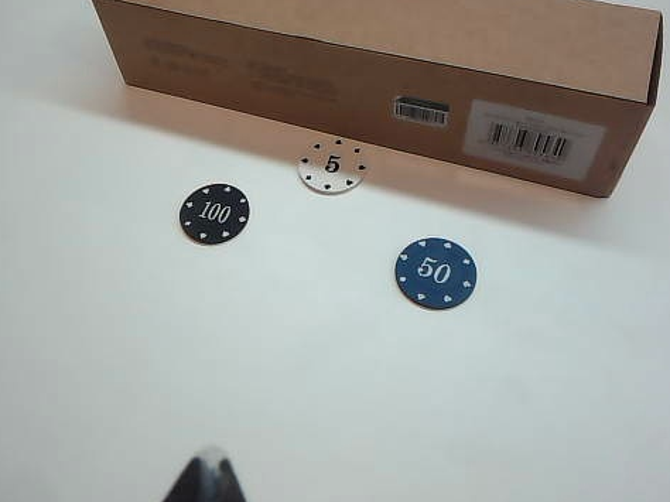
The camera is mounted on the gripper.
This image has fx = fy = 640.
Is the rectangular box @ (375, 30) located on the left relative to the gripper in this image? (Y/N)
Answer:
N
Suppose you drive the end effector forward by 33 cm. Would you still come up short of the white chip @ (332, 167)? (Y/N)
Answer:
N
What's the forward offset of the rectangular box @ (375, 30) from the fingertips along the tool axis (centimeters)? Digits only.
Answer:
25.9
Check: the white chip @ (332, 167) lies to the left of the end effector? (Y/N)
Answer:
N
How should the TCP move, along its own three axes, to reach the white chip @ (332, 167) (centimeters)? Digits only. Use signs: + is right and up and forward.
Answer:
[3.9, -8.4, 25.5]
